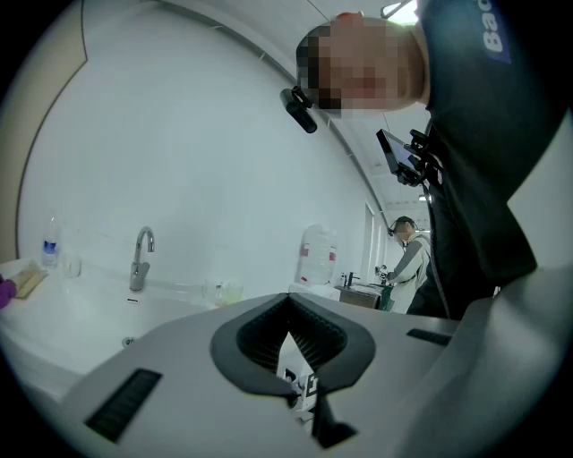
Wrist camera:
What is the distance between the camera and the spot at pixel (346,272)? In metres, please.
approx. 1.783 metres
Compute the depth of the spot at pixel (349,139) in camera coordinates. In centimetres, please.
approx. 173.7 centimetres
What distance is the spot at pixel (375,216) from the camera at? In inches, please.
approx. 122.0 inches
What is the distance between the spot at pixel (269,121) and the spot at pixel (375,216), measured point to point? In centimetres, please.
approx. 331.5 centimetres
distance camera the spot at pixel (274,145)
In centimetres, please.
approx. 90.7 centimetres
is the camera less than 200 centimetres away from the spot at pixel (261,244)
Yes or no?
yes
